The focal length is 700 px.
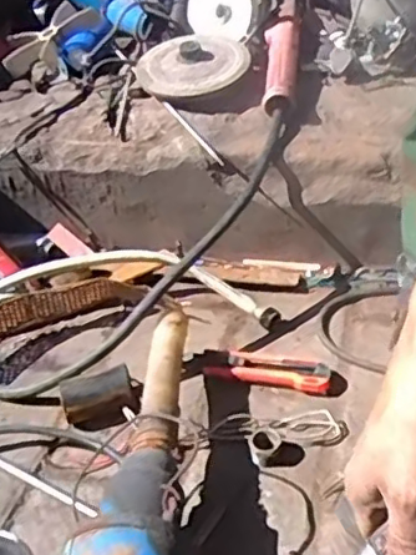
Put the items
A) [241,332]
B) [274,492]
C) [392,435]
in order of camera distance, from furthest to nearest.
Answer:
[241,332]
[274,492]
[392,435]

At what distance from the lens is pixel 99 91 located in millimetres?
933

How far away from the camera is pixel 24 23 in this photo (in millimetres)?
1030

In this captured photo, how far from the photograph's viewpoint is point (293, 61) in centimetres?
89.8

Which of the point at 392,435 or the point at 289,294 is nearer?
the point at 392,435

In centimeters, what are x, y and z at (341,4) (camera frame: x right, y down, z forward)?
(21.0, -43.0, 106.4)

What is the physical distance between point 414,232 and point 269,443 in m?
0.28

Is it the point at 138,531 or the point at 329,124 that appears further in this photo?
the point at 329,124

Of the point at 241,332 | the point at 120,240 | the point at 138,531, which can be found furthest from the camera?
the point at 120,240

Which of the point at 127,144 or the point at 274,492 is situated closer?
the point at 274,492

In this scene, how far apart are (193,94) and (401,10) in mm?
325

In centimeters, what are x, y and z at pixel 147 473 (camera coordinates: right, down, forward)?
(-4.3, 14.2, 53.3)

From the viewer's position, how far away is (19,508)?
0.64 metres

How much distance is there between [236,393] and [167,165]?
0.927 ft

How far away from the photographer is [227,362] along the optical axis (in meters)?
0.73

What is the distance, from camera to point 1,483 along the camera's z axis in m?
0.65

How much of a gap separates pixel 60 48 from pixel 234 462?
61.7cm

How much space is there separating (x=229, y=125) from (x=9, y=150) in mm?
271

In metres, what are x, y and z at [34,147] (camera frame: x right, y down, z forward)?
(-0.213, -0.161, 0.880)

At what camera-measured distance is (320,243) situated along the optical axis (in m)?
0.84

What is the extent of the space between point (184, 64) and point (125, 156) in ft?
0.49

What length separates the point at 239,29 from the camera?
0.95 metres

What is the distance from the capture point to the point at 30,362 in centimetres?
78.1
